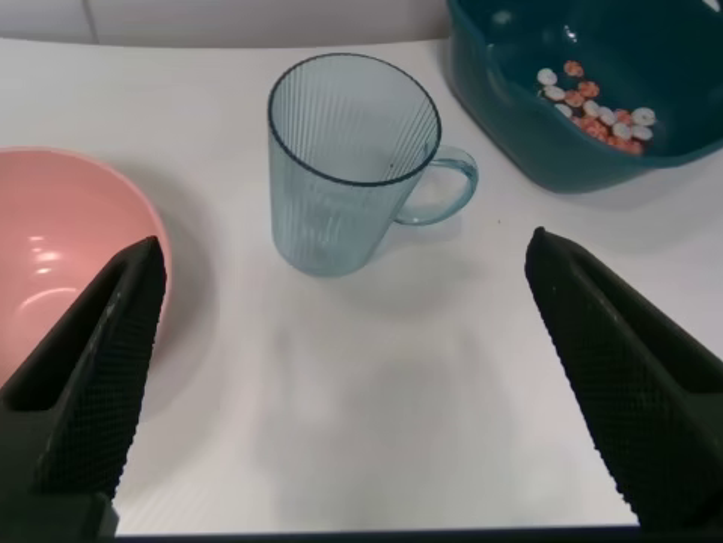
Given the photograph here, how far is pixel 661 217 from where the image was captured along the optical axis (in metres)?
0.40

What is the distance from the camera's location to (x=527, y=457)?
0.949ft

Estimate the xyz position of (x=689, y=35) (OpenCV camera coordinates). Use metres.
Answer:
(0.251, -0.182, 0.402)

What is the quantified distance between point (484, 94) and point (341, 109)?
130mm

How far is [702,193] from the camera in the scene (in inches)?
16.38

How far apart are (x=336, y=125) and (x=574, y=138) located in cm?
15.1

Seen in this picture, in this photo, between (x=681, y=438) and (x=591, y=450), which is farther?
(x=591, y=450)

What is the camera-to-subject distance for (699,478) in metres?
0.07

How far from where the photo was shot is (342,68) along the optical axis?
25.4 centimetres

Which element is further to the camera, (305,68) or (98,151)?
(98,151)

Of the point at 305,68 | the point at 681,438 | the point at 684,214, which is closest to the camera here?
the point at 681,438

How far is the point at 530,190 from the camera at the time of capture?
0.38m

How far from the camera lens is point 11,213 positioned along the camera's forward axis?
244mm

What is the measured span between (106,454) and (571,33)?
1.627 ft

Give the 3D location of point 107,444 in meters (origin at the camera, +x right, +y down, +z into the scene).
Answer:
(-0.043, 0.029, 0.078)

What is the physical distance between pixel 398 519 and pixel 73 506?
9.14 inches

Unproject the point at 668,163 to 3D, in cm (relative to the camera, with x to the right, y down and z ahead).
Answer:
(18.4, -6.5, 31.5)

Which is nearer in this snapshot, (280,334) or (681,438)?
(681,438)

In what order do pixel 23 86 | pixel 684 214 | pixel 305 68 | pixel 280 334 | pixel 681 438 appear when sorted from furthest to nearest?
pixel 684 214 → pixel 23 86 → pixel 280 334 → pixel 305 68 → pixel 681 438

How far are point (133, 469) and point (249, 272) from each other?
5.14 inches

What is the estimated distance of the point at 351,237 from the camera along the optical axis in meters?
0.27

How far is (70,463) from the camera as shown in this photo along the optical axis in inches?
2.64

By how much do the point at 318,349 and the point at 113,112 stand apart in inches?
9.30
